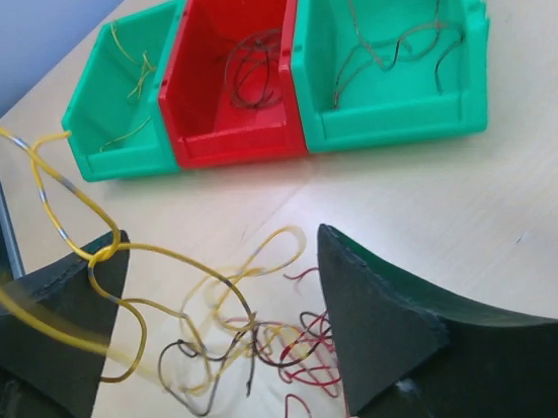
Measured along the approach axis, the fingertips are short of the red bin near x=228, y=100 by 25.3 centimeters.
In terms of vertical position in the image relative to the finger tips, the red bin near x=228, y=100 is further up.
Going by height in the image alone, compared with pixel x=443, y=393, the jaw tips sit higher.
